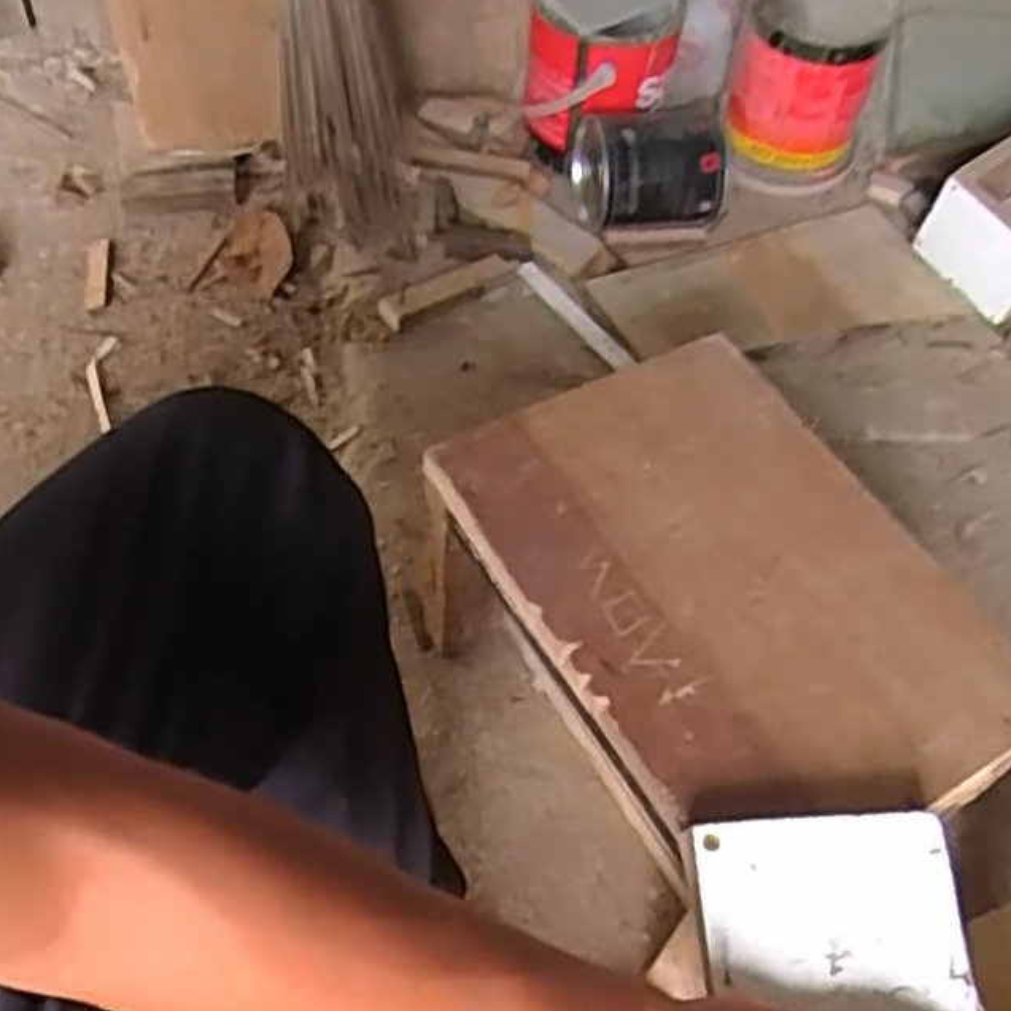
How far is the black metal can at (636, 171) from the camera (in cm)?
107.2
